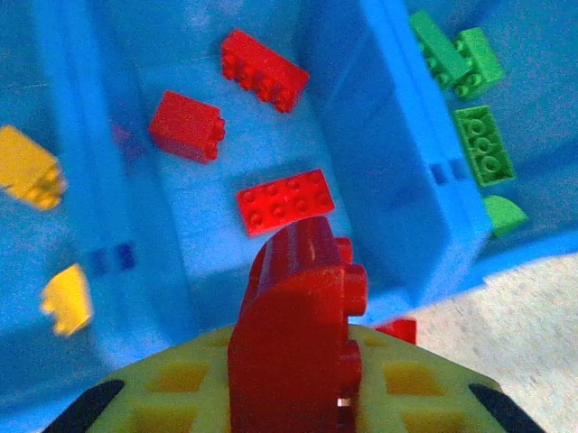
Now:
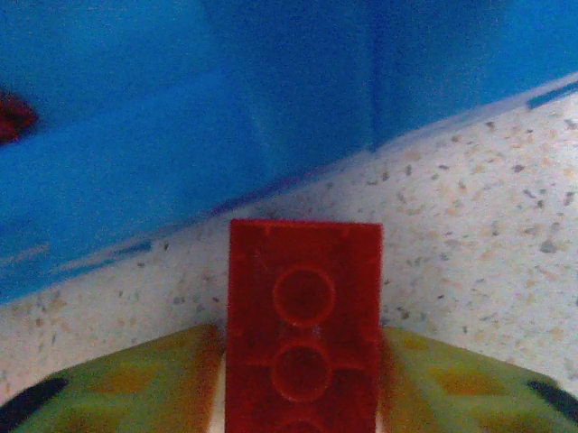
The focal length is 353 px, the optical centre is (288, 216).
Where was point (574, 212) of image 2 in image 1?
[473, 316]
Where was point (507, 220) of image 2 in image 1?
[451, 318]
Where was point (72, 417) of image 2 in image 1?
on the gripper
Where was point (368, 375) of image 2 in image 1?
moved
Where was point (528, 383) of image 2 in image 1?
on the gripper
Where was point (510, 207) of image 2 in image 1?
[452, 313]
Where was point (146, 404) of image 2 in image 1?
on the gripper
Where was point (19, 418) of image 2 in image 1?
on the gripper
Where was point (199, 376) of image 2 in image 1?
on the gripper
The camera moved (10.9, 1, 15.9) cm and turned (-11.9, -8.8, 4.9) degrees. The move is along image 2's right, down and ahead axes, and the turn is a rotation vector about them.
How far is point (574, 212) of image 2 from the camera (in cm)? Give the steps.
Same point in image 1: (473, 316)
Lens distortion: small
Without the rotation = (473, 316) rotated by (11.9, 8.8, -4.9) degrees = (546, 227)
Shift in x = 546 - 574 = -28 px
Pixels from centre = 546 - 288 = 258 px
Depth = (focal length × move right - pixels from centre × move ahead) / shift = (353 × 10.9 - 258 × 15.9) / (-28) = (3847.7 - 4102.2) / (-28) = -254.5 / (-28) = 9.1 cm
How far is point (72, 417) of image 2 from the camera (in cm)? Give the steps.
Same point in image 1: it moves with the camera, so can't triangulate
Depth ≈ 5.7 cm
